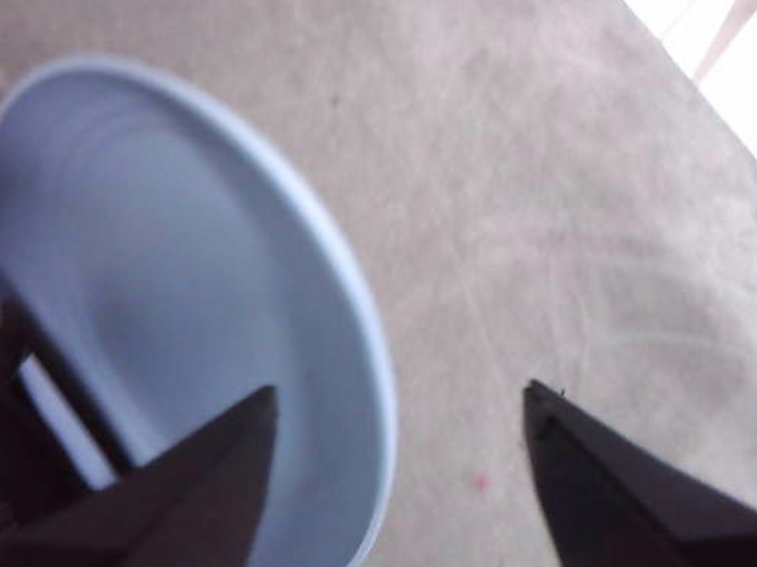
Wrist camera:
<question>How much do the fingers need to go left or right to get in line with the plate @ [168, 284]? Round it.</question>
<answer>9 cm left</answer>
<question>If the hand keeps moving straight where it points, how far until the fingertips are level with the plate? Round it.</question>
<answer>13 cm</answer>
